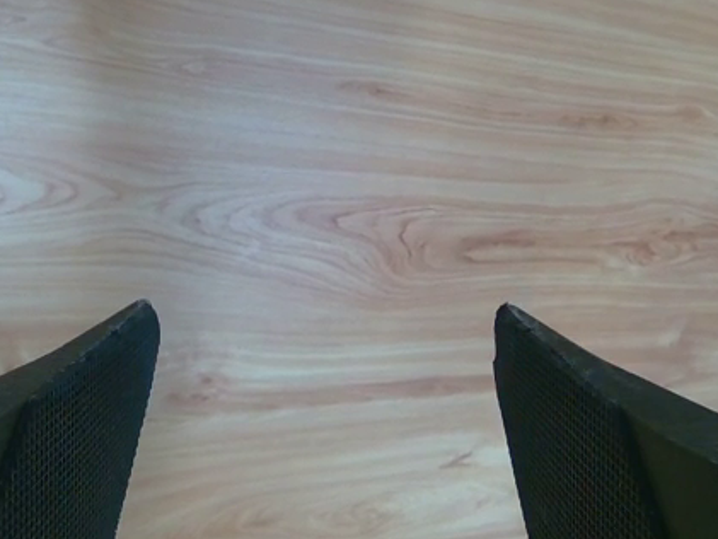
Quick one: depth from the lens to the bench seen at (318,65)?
The camera sees the bench seen at (318,65) at a depth of 30.0 centimetres.

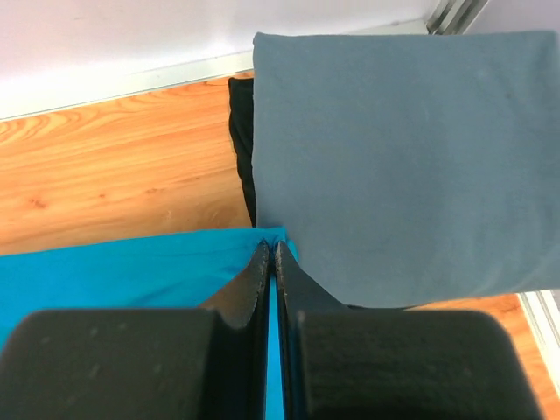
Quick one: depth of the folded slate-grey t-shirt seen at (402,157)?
The camera sees the folded slate-grey t-shirt seen at (402,157) at a depth of 23.1 centimetres.

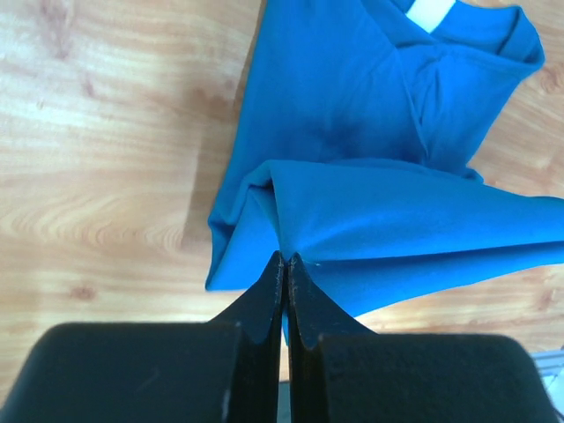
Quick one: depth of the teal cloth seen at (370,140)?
The camera sees the teal cloth seen at (370,140) at a depth of 25.8 centimetres.

